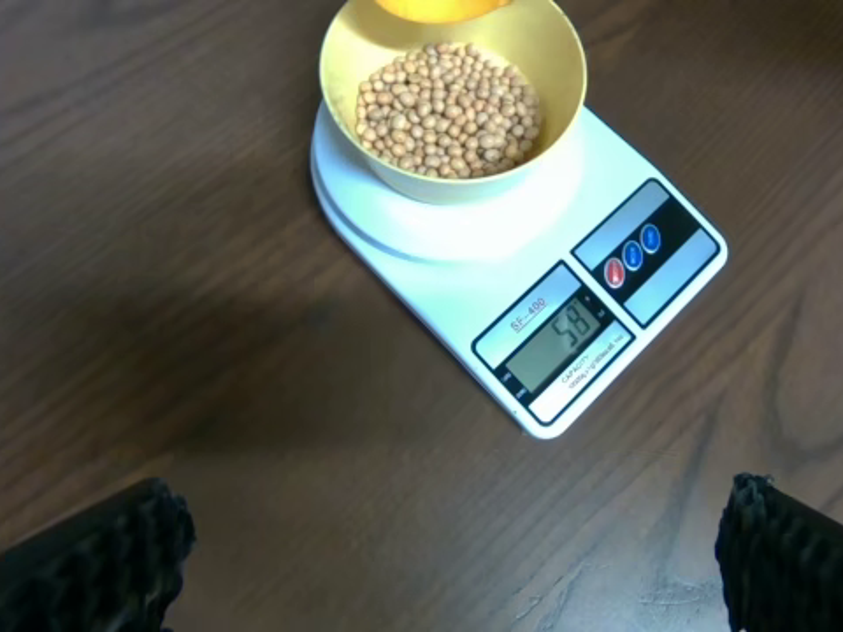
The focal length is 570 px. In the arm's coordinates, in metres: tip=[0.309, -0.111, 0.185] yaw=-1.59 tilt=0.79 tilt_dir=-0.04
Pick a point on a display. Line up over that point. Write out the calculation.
Display: pixel (569, 330)
Going straight down, the gripper lands at: (444, 516)
Error right in the image ≈ 0.061 m
Error up in the image ≈ 0.089 m
Image right, in the arm's axes = (cos(yaw), sin(yaw)) = (cos(-1.59), sin(-1.59)) = (-0.019, -1.000)
Image up, in the arm's axes = (-sin(yaw), cos(yaw)) = (1.000, -0.019)
Move = error right · image right + error up · image up = 0.061 · (-0.019, -1.000) + 0.089 · (1.000, -0.019) = (0.088, -0.063) m
Target = tip + move = (0.309, -0.111) + (0.088, -0.063) = (0.397, -0.174) m
Length of the move = √(0.088² + (-0.063)²) = 0.108 m
Lined up to begin with (within 0.02 m)? 0.108 ≥ 0.02, so no
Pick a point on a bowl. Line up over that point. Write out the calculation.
Bowl: pixel (522, 32)
Going straight down, the gripper lands at: (444, 516)
Error right in the image ≈ 0.033 m
Error up in the image ≈ 0.224 m
Image right, in the arm's axes = (cos(yaw), sin(yaw)) = (cos(-1.59), sin(-1.59)) = (-0.019, -1.000)
Image up, in the arm's axes = (-sin(yaw), cos(yaw)) = (1.000, -0.019)
Move = error right · image right + error up · image up = 0.033 · (-0.019, -1.000) + 0.224 · (1.000, -0.019) = (0.223, -0.037) m
Target = tip + move = (0.309, -0.111) + (0.223, -0.037) = (0.532, -0.148) m
Length of the move = √(0.223² + (-0.037)²) = 0.226 m
Lined up to begin with (within 0.02 m)? 0.226 ≥ 0.02, so no
